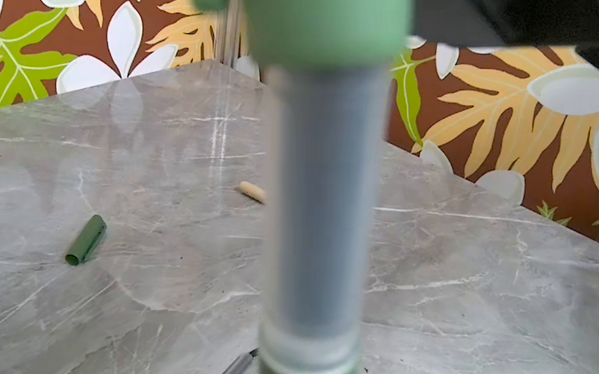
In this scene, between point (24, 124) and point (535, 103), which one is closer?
point (24, 124)

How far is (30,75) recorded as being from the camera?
60.3 centimetres

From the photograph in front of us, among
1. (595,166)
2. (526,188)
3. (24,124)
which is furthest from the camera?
(526,188)

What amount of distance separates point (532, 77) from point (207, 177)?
444 millimetres

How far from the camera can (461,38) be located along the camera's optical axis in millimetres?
87

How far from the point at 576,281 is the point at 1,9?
0.723m

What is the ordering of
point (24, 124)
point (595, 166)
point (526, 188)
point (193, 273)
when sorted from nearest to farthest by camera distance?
point (193, 273) < point (24, 124) < point (595, 166) < point (526, 188)

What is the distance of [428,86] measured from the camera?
0.708 metres

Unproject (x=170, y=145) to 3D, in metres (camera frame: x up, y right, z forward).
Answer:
(0.047, -0.165, 0.583)

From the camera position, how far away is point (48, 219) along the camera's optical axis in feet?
1.402

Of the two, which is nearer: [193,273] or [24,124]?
[193,273]

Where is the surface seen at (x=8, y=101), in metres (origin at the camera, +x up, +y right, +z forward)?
(0.102, -0.378, 0.593)

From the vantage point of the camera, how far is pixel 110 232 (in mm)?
433

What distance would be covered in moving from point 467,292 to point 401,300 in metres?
0.078

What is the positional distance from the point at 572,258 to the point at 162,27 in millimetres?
667

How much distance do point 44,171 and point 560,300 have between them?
56.3 centimetres

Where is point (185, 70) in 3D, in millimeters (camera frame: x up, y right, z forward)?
(186, -199, 800)

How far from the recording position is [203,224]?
1.542 feet

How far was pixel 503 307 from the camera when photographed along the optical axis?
0.453m

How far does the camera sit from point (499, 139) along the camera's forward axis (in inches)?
26.62

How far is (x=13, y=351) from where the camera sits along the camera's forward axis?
312 millimetres

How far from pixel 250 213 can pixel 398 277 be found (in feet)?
0.551

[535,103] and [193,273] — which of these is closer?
[193,273]
